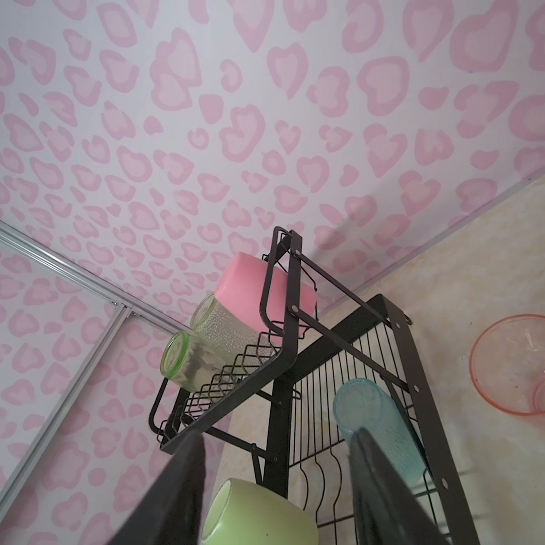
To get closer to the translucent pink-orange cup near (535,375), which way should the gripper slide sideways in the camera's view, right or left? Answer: right
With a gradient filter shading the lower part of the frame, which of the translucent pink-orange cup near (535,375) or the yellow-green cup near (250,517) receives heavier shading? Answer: the yellow-green cup
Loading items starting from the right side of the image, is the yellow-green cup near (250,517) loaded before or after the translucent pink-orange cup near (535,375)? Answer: after
